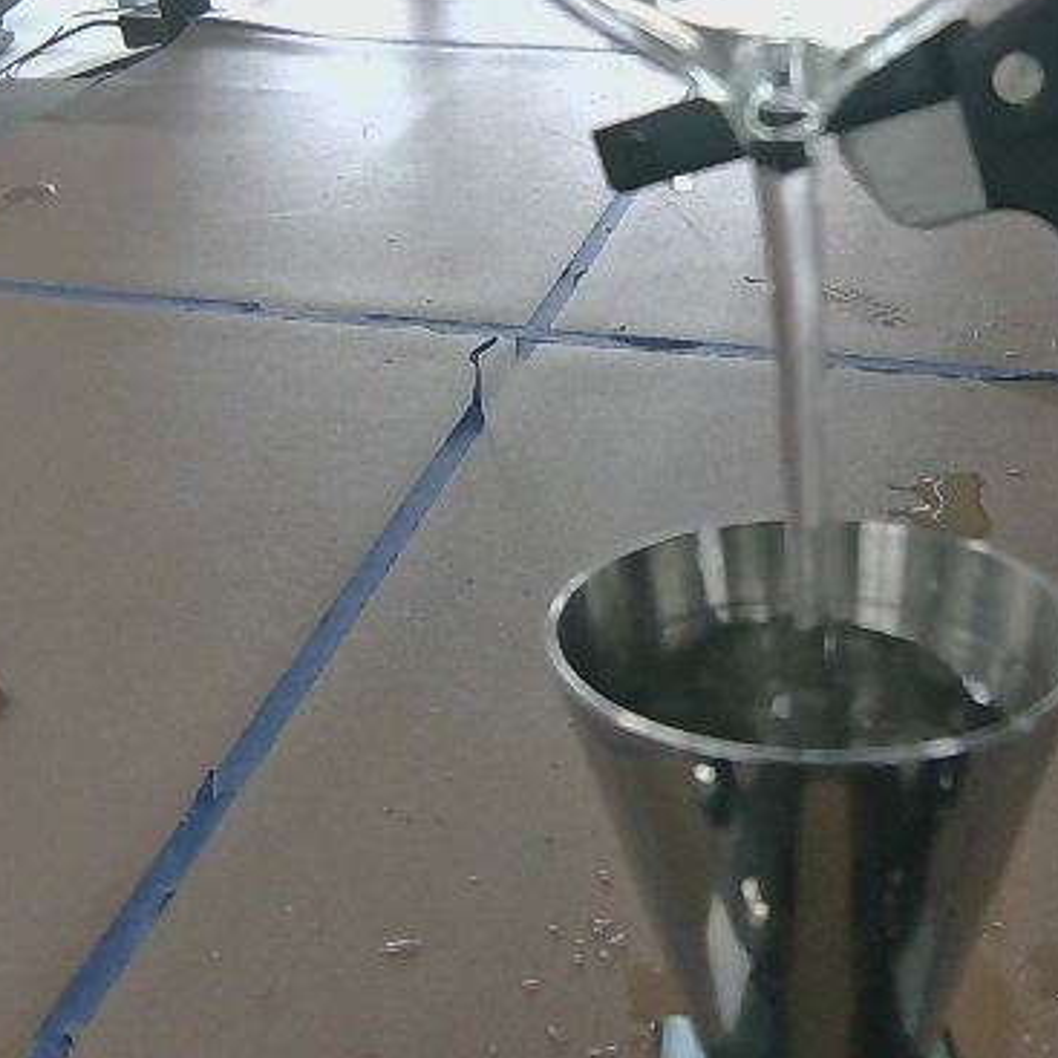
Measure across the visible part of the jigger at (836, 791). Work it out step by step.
Actual span ≈ 5.5 cm
Endpoints: (603, 791), (1033, 791)
Span in the image = 1033 - 603 = 430 px
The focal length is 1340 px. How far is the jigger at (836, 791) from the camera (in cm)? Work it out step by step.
Distance from the camera = focal length × actual span / span in the image = 1340 × 5.5 / 430 = 17.1 cm
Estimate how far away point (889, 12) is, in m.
0.126
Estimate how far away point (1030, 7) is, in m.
0.129
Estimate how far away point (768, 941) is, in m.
0.170
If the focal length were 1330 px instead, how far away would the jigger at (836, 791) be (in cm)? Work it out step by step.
Distance from the camera = focal length × actual span / span in the image = 1330 × 5.5 / 430 = 17.0 cm
